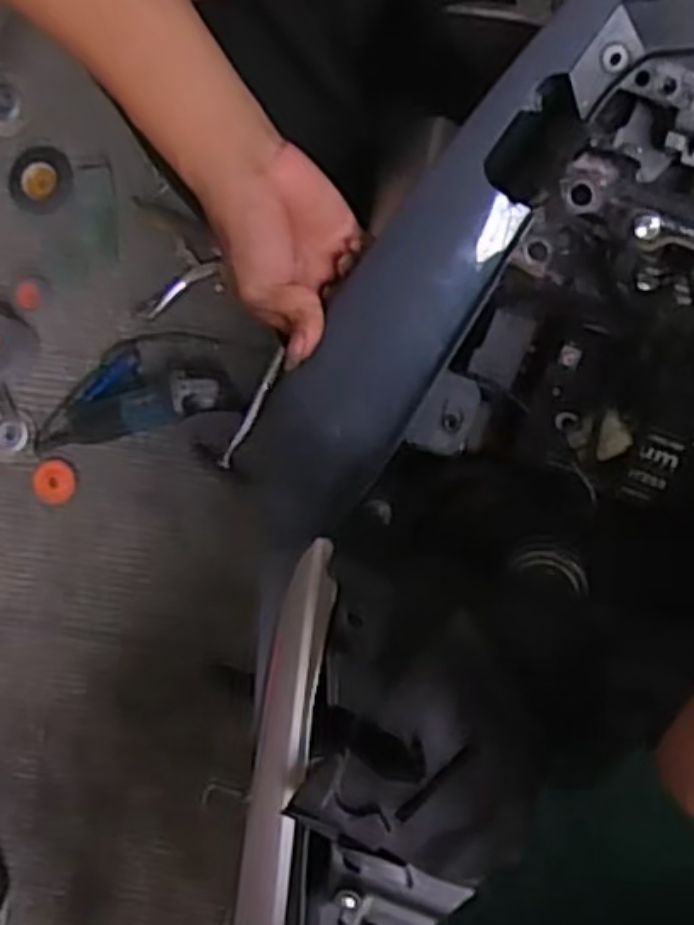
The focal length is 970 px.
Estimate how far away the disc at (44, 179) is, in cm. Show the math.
Edge pixels: (40, 146), (40, 213)
Physical size: about 10.2 cm
Apparent size = 213 - 146 = 67 px
Distance = focal length * physical size / apparent size = 970 * 10.2 / 67 = 147.7 cm
